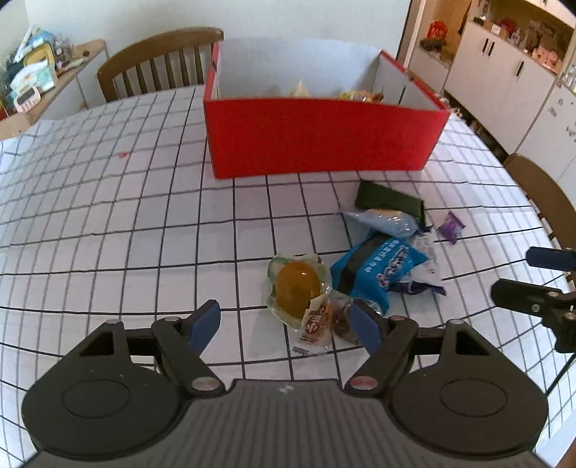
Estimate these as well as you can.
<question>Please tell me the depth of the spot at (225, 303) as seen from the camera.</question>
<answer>22.8 cm</answer>
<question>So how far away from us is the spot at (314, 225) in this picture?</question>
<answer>27.9 cm</answer>
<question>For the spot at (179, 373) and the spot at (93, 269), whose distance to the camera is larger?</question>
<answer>The spot at (93, 269)</answer>
